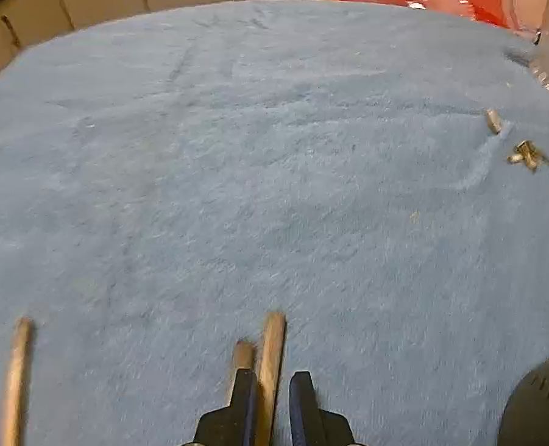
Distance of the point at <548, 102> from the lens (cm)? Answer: It's roughly 23.3cm from the lens.
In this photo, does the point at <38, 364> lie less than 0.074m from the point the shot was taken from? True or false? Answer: False.
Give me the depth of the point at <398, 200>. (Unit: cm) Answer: About 17.1cm from the camera.
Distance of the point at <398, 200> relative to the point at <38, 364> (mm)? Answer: It's about 180mm.
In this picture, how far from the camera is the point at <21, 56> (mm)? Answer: The point at <21, 56> sits about 370mm away.
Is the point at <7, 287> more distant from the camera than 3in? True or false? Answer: True.
